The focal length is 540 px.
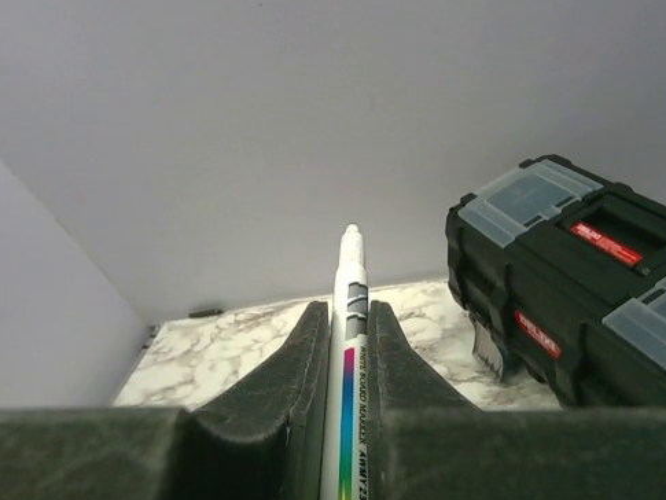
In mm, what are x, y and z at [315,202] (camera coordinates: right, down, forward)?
(-27, -77, 878)

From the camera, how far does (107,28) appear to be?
766 mm

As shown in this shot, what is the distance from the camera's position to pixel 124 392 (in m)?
1.021

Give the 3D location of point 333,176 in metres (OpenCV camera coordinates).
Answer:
(0.002, -0.114, 0.838)

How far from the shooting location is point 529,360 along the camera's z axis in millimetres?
590

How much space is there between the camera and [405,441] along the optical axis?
3.6cm

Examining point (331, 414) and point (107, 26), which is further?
point (107, 26)

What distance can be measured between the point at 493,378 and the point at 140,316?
2.559 ft

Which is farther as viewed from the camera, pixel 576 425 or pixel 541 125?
pixel 541 125

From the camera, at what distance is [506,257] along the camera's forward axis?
569 mm

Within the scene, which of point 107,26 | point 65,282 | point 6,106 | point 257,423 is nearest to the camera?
point 257,423

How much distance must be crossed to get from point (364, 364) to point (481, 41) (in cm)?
63.2

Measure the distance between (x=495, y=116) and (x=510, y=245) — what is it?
8.81 inches

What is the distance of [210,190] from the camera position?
91.1 centimetres

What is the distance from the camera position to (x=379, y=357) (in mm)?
104

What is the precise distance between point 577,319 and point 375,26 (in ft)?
1.432

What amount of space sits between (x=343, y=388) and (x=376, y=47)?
0.651m

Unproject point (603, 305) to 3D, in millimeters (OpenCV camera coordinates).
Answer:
(243, 50, 465)

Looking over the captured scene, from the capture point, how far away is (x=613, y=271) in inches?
19.23

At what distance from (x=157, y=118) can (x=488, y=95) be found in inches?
19.51

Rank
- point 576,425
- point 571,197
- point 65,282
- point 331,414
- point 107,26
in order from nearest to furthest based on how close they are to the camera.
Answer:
point 576,425 < point 331,414 < point 571,197 < point 107,26 < point 65,282

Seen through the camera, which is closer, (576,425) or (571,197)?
(576,425)

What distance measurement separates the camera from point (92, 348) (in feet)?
3.477
